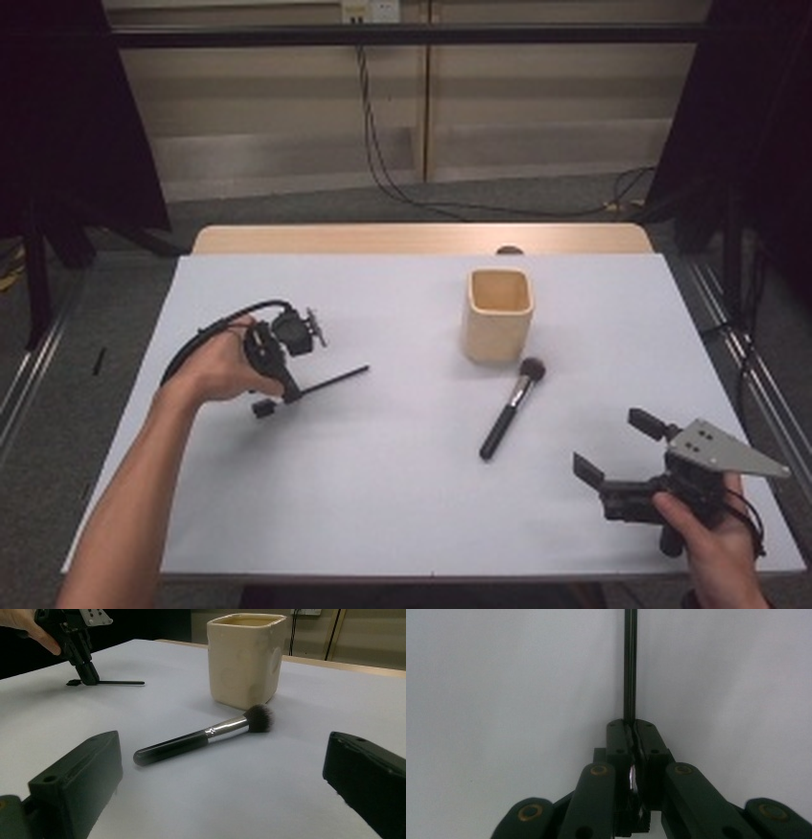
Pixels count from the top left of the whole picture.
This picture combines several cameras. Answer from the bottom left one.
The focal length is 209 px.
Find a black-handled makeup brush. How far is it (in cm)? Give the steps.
Position in the image: (201, 738)
Edge pixels: (134, 753), (270, 716)
Apparent size = sqrt((270 - 134)^2 + (753 - 716)^2) = 141 px
Real size ≈ 15.3 cm
Distance from the camera = focal length * real size / apparent size = 209 * 15.3 / 141 = 22.7 cm
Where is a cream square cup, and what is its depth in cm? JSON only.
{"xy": [245, 660], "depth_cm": 23.9}
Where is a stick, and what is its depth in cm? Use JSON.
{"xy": [119, 682], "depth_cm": 38.6}
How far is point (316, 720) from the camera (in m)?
0.26
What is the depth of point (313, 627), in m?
1.26
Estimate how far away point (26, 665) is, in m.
0.75
